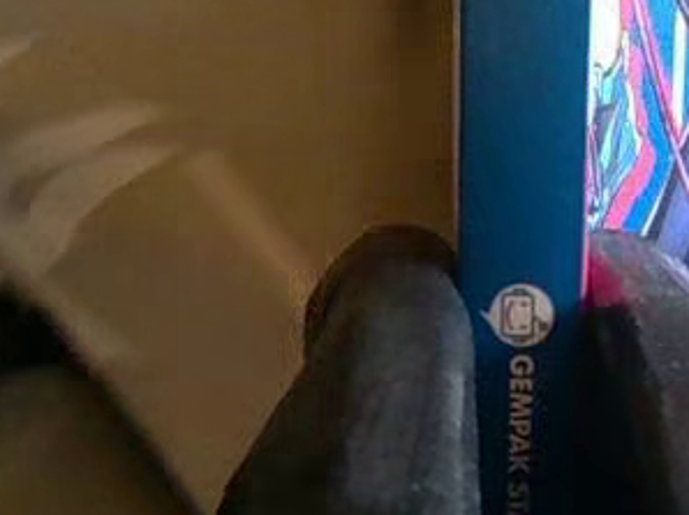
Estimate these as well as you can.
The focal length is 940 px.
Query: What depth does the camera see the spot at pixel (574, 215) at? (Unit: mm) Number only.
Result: 72
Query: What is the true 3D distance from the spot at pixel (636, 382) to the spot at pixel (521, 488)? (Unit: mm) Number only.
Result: 18
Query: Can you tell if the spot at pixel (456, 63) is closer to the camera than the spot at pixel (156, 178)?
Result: yep
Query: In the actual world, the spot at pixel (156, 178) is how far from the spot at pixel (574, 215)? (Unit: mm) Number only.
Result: 96
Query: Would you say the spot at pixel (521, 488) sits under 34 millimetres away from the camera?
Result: nope
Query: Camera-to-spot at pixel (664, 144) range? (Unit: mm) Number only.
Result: 132
